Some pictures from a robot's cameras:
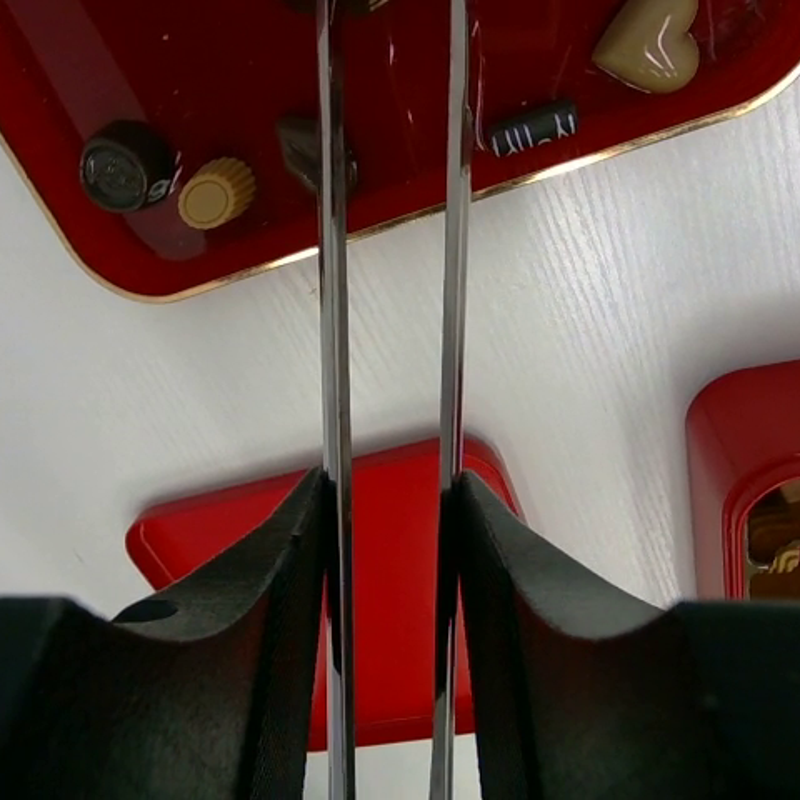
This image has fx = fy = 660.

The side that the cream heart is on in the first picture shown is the right.
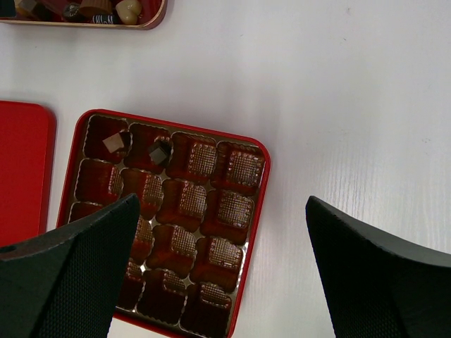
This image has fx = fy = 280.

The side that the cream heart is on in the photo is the left.
